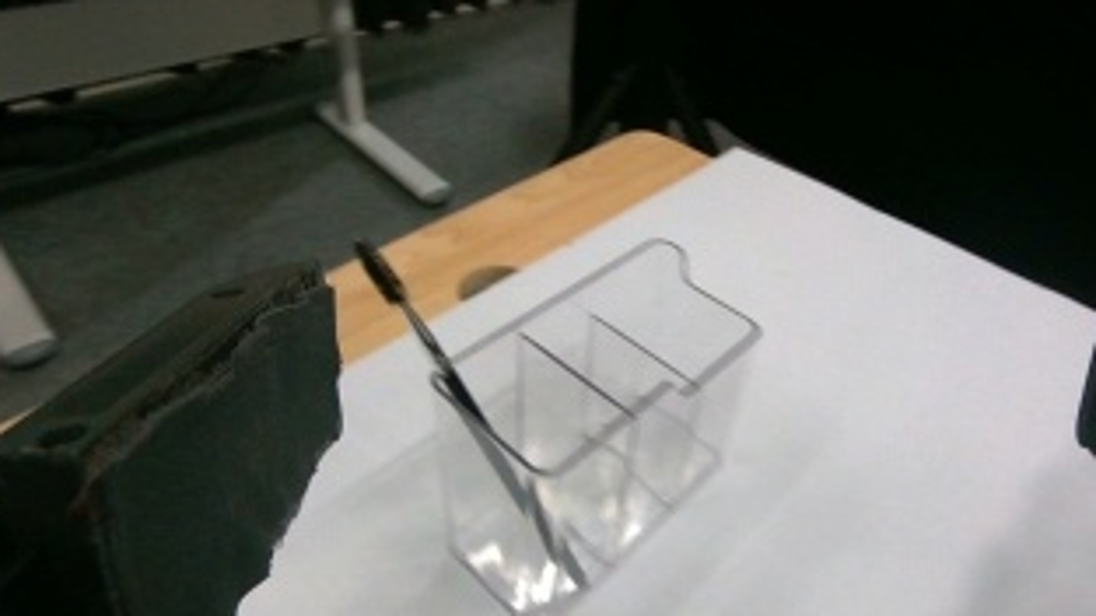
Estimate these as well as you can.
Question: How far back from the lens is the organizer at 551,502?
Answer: 24.2 centimetres

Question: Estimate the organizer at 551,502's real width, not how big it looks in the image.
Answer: 14.8 centimetres

